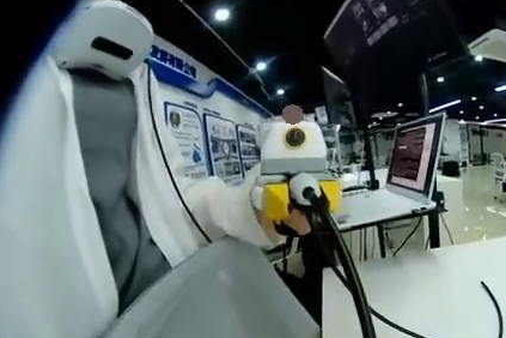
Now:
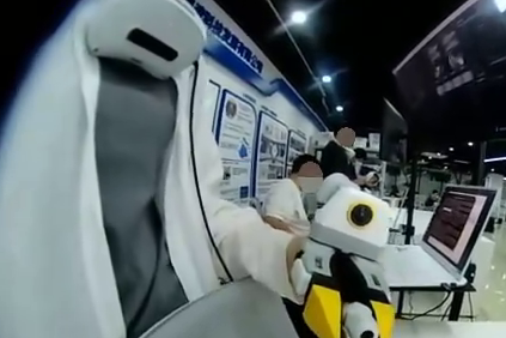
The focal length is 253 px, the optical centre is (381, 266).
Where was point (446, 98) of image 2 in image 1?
[377, 46]
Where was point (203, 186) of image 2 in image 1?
[171, 166]
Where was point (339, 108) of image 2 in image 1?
[279, 91]
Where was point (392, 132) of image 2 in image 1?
[336, 96]
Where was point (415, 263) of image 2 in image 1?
[383, 201]
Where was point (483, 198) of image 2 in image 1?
[432, 125]
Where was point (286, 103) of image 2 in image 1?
[227, 100]
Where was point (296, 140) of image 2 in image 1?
[245, 133]
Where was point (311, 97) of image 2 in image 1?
[249, 86]
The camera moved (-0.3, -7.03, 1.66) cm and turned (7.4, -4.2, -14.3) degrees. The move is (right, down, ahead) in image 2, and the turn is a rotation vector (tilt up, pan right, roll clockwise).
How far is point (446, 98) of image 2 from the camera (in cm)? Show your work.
In image 1: (377, 46)
Lens distortion: too large to triangulate
Estimated depth ≈ 57.8 cm
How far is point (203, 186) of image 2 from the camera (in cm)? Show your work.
In image 1: (171, 166)
Lens distortion: too large to triangulate
Estimated depth ≈ 28.3 cm
